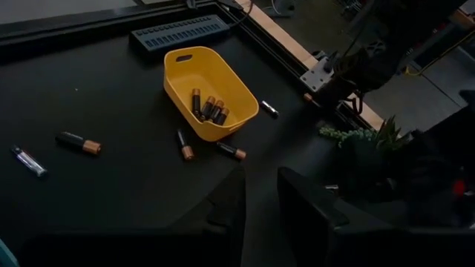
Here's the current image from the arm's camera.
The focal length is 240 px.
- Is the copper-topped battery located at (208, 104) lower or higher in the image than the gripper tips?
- The copper-topped battery located at (208, 104) is higher in the image.
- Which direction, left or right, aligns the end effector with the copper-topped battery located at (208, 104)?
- left
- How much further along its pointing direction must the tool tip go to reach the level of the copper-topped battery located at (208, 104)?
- Around 30.3 cm to go.
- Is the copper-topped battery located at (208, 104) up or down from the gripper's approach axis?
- Shift down.
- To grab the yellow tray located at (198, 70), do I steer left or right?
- I'm going with left.
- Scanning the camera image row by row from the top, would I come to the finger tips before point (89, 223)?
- Yes.
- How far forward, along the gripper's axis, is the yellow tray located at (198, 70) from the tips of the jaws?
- Approx. 34.8 cm.
